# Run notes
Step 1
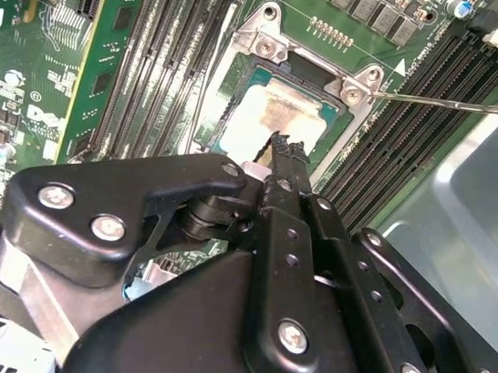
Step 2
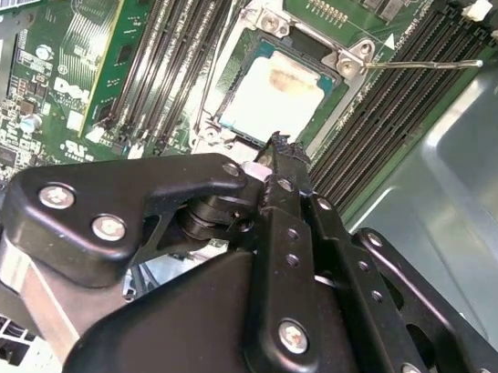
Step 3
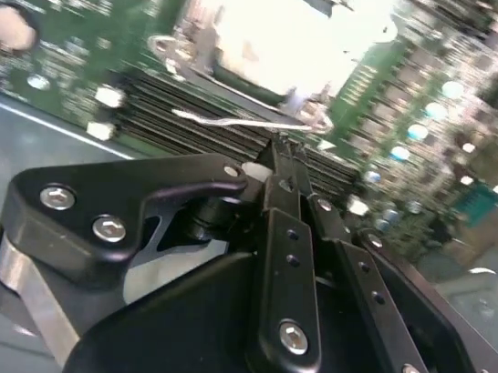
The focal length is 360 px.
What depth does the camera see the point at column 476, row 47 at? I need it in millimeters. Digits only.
171
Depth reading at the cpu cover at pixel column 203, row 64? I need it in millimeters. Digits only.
176
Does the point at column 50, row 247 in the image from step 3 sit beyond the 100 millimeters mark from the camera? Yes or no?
no
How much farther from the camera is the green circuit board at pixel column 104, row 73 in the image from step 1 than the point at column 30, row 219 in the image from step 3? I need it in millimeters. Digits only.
87
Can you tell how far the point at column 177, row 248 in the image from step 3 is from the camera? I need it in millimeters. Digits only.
106
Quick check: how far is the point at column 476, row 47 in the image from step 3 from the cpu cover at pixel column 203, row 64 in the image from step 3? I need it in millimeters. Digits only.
133
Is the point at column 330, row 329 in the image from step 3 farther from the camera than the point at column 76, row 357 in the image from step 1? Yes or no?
yes
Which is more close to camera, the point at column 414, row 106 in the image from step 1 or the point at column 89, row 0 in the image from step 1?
point at column 89, row 0 in the image from step 1
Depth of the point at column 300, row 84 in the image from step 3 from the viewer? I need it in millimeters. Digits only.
179
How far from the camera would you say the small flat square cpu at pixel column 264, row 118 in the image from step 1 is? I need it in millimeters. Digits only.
173
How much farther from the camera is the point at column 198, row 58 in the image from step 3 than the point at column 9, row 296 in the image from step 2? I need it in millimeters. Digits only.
101
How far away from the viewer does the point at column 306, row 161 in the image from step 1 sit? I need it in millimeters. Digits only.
154
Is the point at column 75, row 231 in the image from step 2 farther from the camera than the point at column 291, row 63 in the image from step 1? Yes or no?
no
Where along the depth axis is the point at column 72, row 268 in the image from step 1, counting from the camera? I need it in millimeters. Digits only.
65
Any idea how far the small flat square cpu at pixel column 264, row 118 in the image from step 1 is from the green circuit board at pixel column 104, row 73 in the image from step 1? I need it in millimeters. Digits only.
73
